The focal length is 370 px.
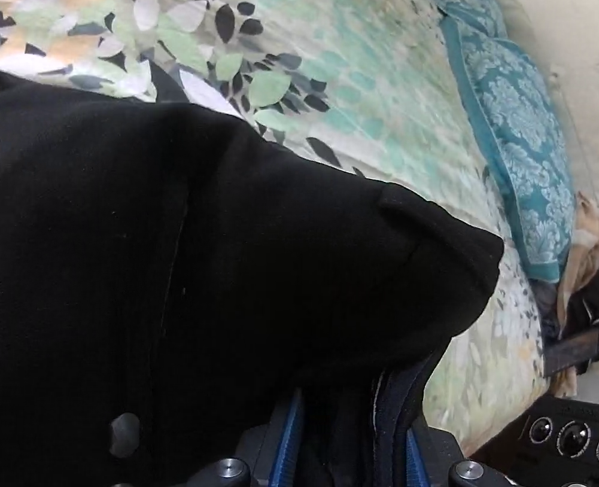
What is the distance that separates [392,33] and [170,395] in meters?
0.579

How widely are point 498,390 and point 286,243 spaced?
1.436ft

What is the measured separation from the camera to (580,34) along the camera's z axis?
76.9cm

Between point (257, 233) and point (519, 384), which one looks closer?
point (257, 233)

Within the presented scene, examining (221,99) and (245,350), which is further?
(221,99)

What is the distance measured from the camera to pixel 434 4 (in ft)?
2.534

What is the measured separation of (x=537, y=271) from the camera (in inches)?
23.84

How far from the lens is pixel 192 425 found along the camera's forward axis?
11.3 centimetres

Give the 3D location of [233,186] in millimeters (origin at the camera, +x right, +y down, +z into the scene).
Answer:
(-22, -19, 119)

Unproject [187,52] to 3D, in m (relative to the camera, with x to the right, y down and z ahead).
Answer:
(-0.078, -0.130, 0.217)

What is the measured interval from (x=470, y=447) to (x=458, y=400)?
85mm

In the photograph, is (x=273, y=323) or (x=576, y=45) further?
(x=576, y=45)

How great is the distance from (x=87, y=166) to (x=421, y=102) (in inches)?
19.18

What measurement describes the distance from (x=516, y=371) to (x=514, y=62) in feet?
2.551

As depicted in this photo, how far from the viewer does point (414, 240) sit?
107mm

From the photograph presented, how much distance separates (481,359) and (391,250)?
365 mm

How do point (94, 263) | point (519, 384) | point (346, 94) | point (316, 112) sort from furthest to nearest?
point (519, 384)
point (346, 94)
point (316, 112)
point (94, 263)

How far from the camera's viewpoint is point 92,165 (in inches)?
4.19

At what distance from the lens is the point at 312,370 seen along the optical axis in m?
0.114

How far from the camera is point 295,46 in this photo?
12.25 inches

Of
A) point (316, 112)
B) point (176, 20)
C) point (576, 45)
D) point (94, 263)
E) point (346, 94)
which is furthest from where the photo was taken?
point (576, 45)

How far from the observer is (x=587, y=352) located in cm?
57.2

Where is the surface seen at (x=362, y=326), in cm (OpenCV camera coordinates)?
(2.0, 2.6, 11.2)
